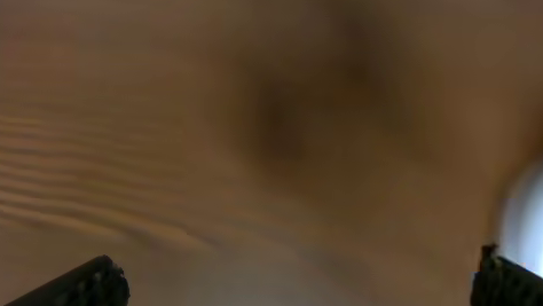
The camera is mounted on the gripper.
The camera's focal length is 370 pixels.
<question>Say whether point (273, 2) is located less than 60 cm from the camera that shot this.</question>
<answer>Yes.</answer>
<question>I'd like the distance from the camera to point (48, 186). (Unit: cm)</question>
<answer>29 cm.</answer>
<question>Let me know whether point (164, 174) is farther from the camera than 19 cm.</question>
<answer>Yes.</answer>
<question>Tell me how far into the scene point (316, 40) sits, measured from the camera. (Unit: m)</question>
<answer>0.29 m.</answer>
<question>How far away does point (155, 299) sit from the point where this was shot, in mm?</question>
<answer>263 mm.</answer>
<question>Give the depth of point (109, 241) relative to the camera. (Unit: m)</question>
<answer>0.27 m.</answer>
